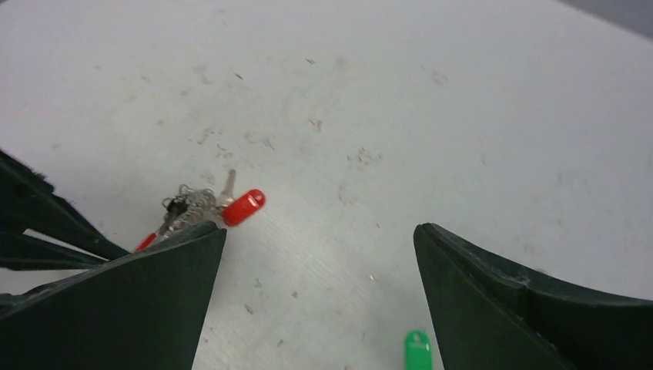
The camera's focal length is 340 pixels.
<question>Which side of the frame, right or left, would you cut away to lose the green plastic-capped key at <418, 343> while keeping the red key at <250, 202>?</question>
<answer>right</answer>
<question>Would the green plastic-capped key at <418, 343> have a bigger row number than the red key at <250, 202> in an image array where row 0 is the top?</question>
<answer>yes</answer>
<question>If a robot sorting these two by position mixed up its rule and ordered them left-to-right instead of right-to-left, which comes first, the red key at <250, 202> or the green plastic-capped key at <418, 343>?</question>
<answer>the red key</answer>
